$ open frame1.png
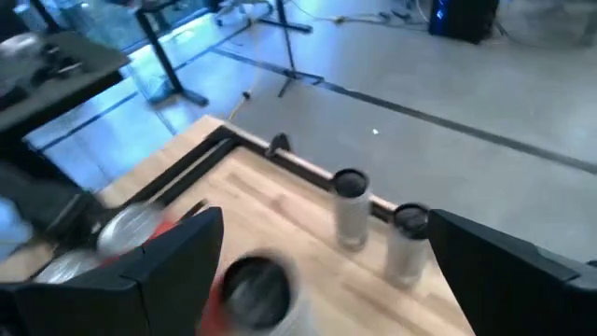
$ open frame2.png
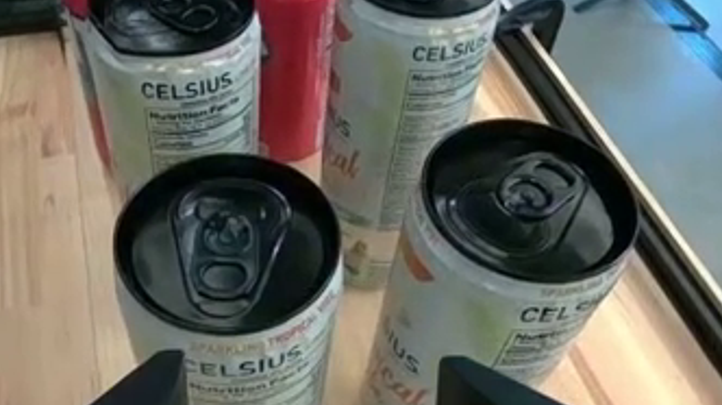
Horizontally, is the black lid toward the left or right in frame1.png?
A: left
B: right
B: right
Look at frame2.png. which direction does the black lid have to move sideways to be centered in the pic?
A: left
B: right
B: right
